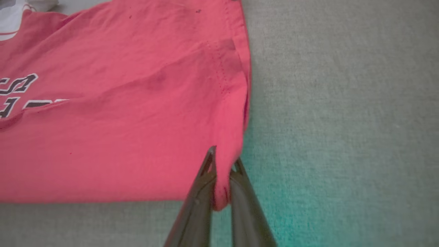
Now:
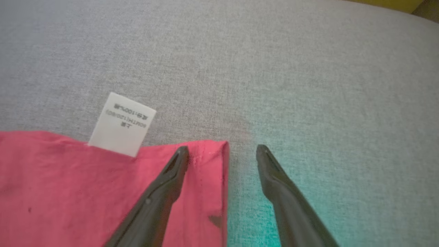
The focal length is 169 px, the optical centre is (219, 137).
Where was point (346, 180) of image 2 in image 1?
[338, 22]
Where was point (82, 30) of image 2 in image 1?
out of view
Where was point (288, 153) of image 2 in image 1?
[293, 14]
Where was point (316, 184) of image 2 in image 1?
[316, 27]
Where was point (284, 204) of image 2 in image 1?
on the gripper
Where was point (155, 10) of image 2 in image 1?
out of view
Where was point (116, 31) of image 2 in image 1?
out of view
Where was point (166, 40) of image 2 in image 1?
out of view
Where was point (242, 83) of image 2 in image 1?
out of view
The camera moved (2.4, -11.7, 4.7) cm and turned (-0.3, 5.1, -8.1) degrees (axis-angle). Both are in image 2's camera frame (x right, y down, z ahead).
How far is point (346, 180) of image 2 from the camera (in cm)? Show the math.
In image 1: (338, 22)
Lens distortion: small
Corrected for the turn = (338, 22) rotated by (0.3, -5.1, 8.1) degrees = (331, 43)
Disparity in y = 43 - 180 = -137 px
Pixels from centre = 43 - 137 = -94 px
Depth = (focal length · move down - pixels from centre · move ahead) / disparity = (169 · (-11.7) - (-94) · 4.7) / (-137) = (-1977.3 - (-441.8)) / (-137) = -1535.5 / (-137) = 11.2 cm
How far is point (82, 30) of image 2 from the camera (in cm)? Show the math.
In image 1: out of view, so can't triangulate
Depth ≈ 15.8 cm
